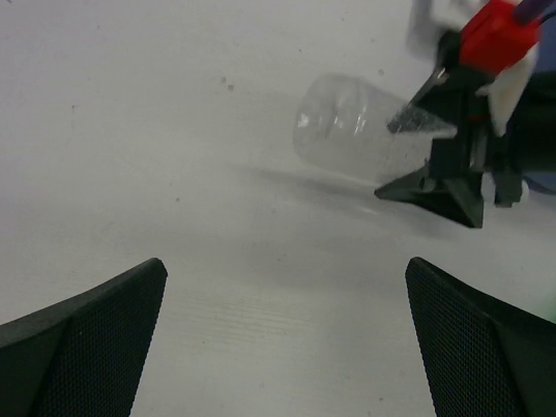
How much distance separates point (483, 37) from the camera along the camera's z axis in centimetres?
15.7

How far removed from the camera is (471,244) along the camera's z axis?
0.40m

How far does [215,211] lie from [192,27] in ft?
0.68

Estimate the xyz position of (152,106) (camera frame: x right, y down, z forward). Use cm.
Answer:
(-11.6, -9.5, 38.4)

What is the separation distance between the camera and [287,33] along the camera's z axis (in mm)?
456

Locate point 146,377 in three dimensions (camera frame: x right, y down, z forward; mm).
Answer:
(-96, 124, 297)

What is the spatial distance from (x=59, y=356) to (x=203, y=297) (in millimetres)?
242

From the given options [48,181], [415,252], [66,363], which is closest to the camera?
[66,363]

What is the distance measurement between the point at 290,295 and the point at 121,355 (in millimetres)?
234

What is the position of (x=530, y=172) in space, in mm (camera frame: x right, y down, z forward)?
(146, -21, 224)

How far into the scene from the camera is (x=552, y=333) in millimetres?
77

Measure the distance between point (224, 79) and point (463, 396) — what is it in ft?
1.24

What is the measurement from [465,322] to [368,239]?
0.29 m

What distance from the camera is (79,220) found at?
330mm

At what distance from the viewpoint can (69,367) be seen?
9.2cm

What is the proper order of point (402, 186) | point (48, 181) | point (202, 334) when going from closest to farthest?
point (402, 186) < point (202, 334) < point (48, 181)

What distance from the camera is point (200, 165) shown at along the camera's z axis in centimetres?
37.1

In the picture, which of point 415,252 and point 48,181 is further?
point 415,252

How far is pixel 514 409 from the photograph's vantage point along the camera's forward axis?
0.07 metres

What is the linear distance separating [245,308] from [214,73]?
0.771 ft

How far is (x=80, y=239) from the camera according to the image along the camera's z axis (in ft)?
1.06

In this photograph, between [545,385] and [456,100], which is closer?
[545,385]

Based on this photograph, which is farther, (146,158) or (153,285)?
(146,158)
